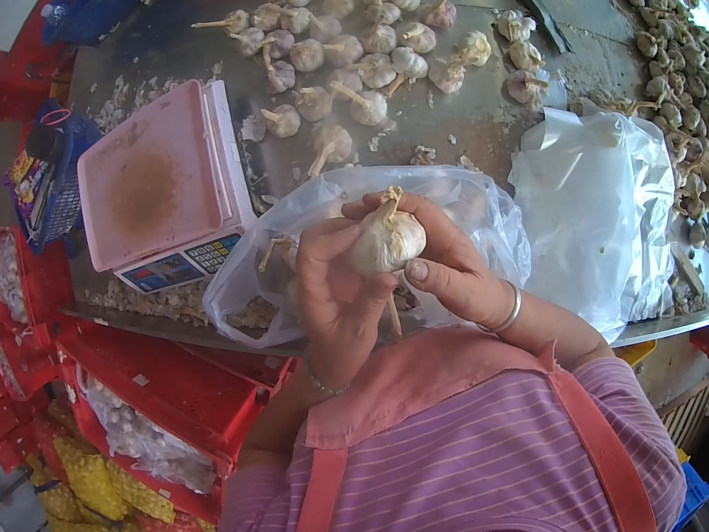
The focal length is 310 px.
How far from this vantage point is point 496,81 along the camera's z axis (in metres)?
0.40

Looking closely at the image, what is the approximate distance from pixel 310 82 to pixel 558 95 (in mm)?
428

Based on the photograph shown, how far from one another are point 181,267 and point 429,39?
1.822 feet

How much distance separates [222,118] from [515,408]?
505mm

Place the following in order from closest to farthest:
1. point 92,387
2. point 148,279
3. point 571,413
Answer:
1. point 571,413
2. point 148,279
3. point 92,387

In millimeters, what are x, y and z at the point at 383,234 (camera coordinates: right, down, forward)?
(19, -20, 199)

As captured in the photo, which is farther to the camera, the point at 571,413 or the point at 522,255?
the point at 522,255

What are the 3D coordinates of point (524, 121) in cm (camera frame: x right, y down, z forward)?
(27.9, -23.1, 41.0)

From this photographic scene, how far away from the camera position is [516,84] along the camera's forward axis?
0.37 metres

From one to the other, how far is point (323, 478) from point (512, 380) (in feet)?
0.54

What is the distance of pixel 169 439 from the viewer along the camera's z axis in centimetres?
51.3

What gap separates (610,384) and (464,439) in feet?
0.51

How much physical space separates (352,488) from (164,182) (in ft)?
1.47

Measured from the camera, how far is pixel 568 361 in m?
0.26

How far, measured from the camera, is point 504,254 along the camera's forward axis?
367 mm

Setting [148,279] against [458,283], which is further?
[148,279]

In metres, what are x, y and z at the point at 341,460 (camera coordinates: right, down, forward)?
(-0.009, 0.146, 0.200)

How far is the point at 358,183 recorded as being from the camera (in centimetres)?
37.1

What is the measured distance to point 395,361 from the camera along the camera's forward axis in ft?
0.94

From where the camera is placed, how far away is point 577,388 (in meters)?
0.19

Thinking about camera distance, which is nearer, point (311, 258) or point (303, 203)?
point (311, 258)

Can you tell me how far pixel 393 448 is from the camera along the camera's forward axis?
0.20 meters

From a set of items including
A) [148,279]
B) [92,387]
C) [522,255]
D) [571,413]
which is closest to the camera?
[571,413]
